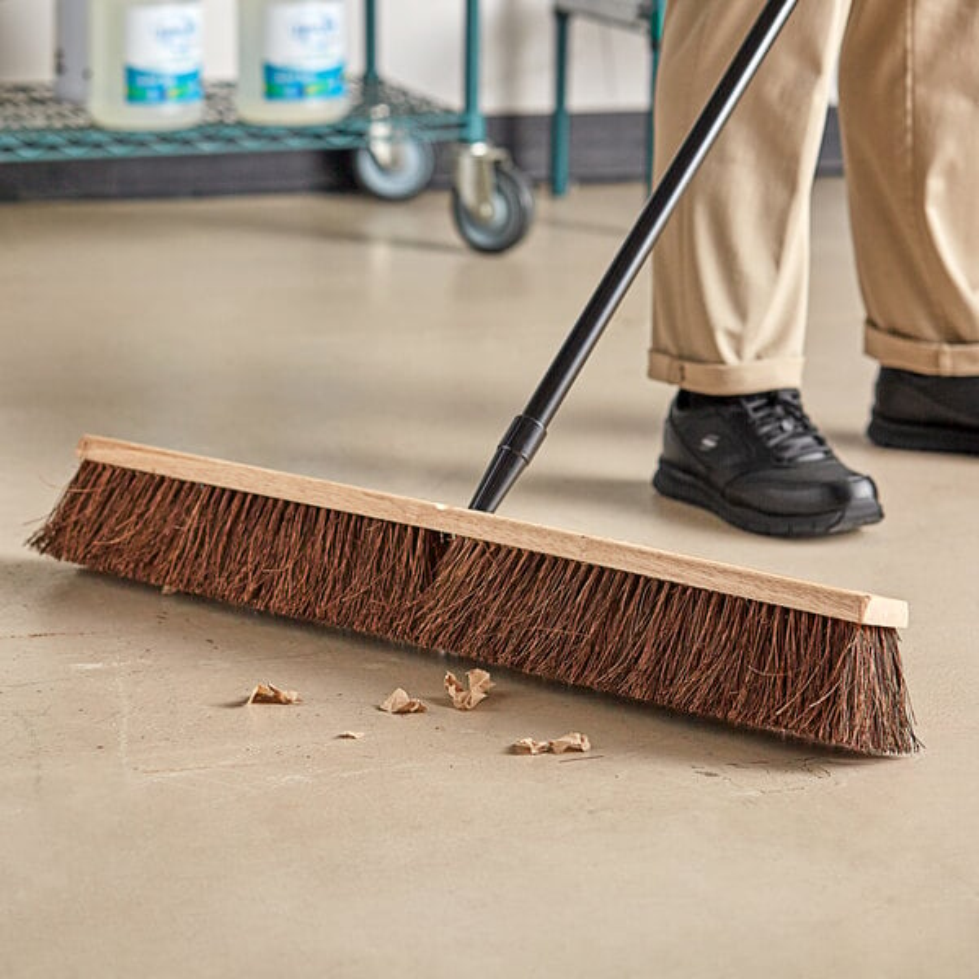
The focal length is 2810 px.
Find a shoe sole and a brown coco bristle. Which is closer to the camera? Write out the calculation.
Shoe sole: pixel (757, 518), depth ~ 325.8 cm
Brown coco bristle: pixel (495, 606), depth ~ 278.9 cm
Comparison: 278.9 < 325.8
Closer: brown coco bristle
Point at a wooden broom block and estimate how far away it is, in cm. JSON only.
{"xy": [503, 534], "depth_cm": 276.3}
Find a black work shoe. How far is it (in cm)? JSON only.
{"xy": [761, 467], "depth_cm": 328.3}
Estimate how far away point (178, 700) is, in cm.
275.3
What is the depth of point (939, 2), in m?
3.426
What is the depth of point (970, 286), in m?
3.543
